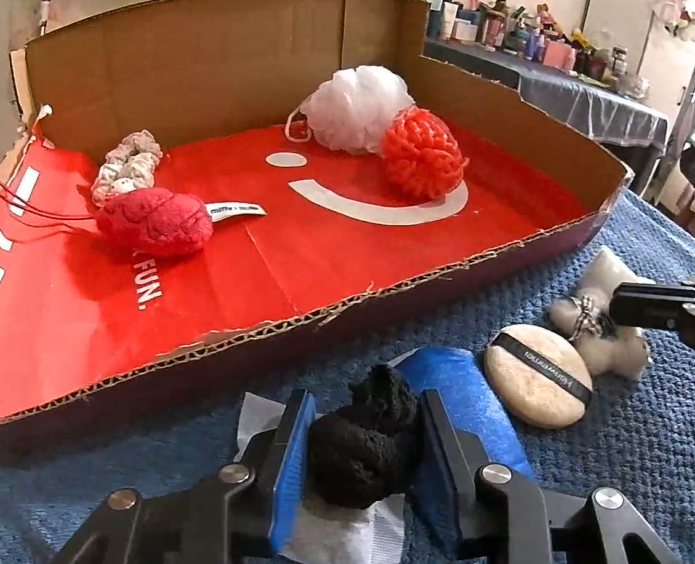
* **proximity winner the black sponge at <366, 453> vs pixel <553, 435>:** the black sponge at <366, 453>
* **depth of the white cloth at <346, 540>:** 97mm
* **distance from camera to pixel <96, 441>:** 112mm
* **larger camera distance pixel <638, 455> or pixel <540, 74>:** pixel <540, 74>
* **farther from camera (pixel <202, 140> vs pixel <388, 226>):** pixel <202, 140>
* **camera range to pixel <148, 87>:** 252mm
